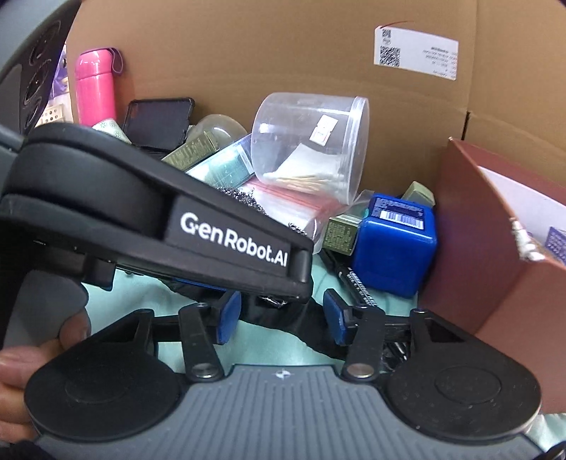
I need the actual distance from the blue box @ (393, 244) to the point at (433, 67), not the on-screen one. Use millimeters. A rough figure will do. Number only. 169
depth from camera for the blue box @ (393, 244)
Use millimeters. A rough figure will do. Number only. 160
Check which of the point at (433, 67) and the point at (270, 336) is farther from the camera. point at (433, 67)
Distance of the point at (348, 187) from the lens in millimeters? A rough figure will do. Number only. 185
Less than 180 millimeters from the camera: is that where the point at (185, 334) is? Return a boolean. True
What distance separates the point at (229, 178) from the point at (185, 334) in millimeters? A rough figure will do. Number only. 189
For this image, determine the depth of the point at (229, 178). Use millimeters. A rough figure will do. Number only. 242
